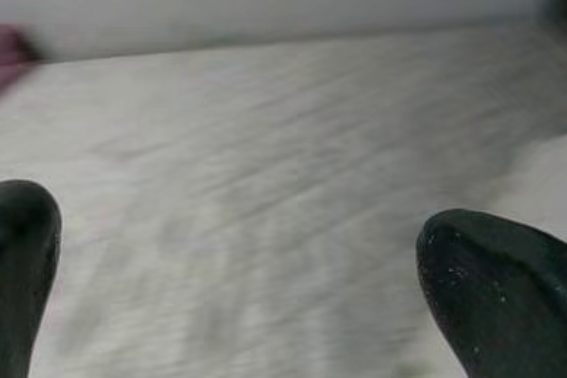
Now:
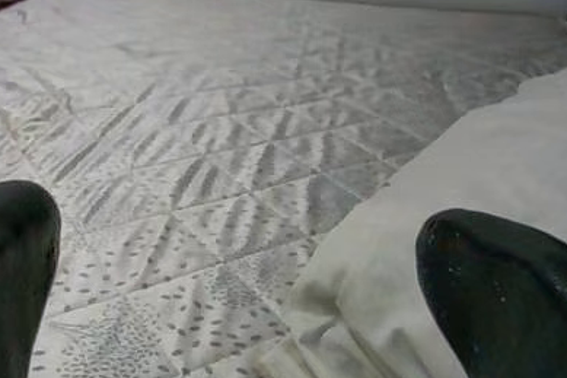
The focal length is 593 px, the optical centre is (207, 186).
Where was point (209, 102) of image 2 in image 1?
[198, 215]
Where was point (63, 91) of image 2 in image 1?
hidden
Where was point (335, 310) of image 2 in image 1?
out of view
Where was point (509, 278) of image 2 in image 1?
on the gripper
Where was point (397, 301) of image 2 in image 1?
out of view
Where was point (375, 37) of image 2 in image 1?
[355, 83]
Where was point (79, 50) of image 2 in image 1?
[55, 162]
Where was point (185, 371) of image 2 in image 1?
out of view
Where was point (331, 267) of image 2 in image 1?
out of view
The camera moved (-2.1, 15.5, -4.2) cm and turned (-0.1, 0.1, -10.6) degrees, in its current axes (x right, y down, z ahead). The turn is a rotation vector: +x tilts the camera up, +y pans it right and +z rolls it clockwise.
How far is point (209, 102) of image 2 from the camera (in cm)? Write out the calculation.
In image 1: (198, 215)
Lens distortion: small
With the camera's turn undone = (198, 215) rotated by (0.1, -0.1, 10.6) degrees = (192, 212)
Disparity in y = 212 - 102 = 110 px
Pixels from centre = 212 - 186 = 26 px
Depth = (focal length · move down - pixels from centre · move ahead) / disparity = (593 · 15.5 - 26 · (-4.2)) / 110 = (9191.5 - (-109.2)) / 110 = 9300.7 / 110 = 84.6 cm
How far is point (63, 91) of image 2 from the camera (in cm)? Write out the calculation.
In image 1: hidden, so can't triangulate
Estimated depth ≈ 88.6 cm
